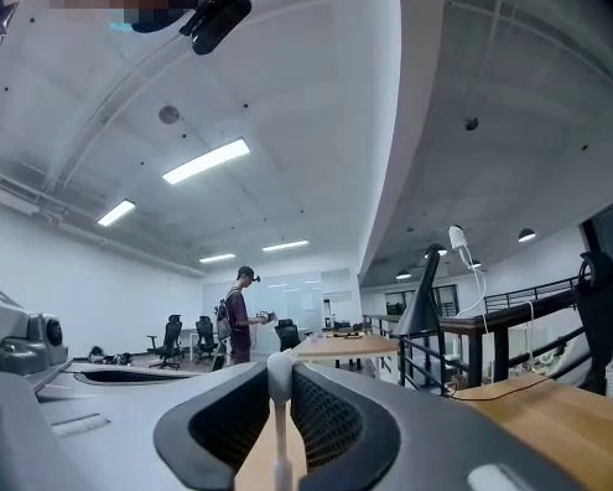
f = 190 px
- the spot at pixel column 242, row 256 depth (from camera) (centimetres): 558
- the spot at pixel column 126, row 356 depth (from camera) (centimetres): 243
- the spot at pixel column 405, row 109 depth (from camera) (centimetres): 94
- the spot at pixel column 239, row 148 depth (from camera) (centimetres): 175
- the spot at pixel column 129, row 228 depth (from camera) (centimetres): 347
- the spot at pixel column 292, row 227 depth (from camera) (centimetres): 507
